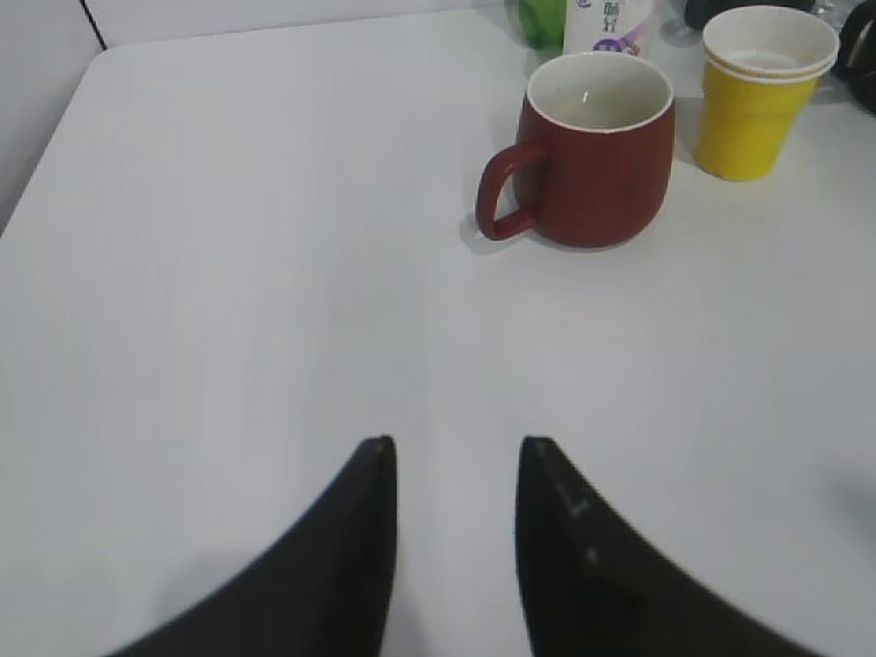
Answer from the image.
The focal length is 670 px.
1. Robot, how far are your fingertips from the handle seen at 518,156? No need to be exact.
~10 inches.
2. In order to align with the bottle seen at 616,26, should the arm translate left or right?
Right.
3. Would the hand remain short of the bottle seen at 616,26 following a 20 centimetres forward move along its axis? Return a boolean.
True
